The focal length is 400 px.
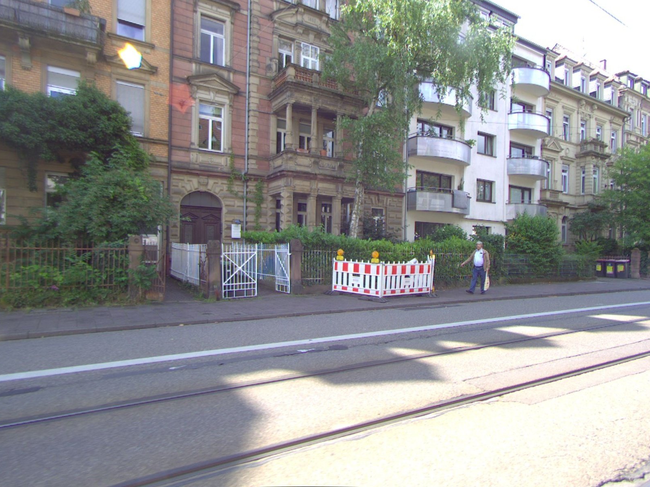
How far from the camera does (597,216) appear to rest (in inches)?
1084

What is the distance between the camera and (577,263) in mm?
21626

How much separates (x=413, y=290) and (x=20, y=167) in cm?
1367

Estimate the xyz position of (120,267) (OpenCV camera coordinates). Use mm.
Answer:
(-4951, 555, 9493)

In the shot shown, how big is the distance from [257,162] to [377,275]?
8.71 m

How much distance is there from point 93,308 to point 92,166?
17.8 feet

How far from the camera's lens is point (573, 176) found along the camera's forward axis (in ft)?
107

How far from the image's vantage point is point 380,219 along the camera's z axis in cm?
1894

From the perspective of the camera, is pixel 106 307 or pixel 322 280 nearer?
pixel 106 307

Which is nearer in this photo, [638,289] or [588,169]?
[638,289]

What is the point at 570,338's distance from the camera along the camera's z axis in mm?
6961

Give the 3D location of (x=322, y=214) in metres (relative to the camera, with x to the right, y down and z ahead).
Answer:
(-0.15, -1.39, 19.87)

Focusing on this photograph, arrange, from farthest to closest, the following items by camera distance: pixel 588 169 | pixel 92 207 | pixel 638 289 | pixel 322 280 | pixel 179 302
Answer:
pixel 588 169 → pixel 638 289 → pixel 322 280 → pixel 92 207 → pixel 179 302

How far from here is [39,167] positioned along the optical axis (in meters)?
13.5

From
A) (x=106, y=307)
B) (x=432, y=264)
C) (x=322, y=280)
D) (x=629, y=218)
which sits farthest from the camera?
(x=629, y=218)

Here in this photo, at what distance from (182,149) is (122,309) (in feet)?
30.4

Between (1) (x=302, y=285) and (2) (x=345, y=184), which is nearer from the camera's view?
(1) (x=302, y=285)

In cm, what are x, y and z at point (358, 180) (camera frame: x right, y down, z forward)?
(134, -249, 1648)

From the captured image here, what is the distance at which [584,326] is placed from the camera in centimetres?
825

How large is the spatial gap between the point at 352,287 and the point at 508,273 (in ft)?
32.3

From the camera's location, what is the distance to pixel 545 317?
9.25 m

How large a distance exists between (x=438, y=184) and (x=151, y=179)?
55.9 feet

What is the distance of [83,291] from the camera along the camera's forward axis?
9060mm
